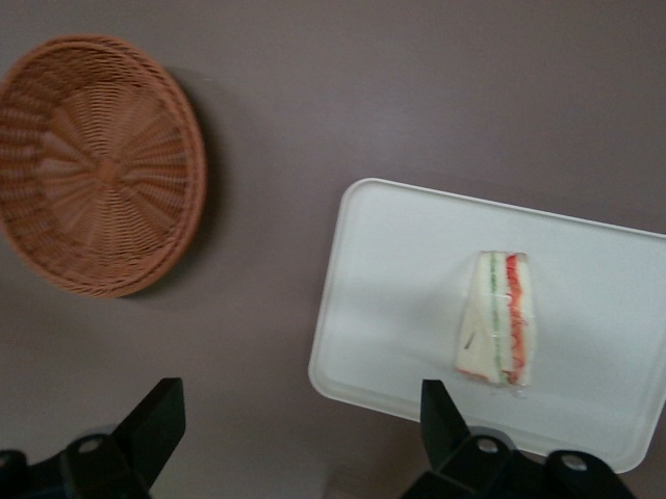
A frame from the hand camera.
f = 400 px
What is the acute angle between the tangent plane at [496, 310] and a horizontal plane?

34 degrees.

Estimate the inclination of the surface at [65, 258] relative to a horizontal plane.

53 degrees.

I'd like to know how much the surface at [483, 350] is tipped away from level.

53 degrees.

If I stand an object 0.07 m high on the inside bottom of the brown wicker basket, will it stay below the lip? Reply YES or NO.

NO.

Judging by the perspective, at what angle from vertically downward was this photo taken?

12 degrees.

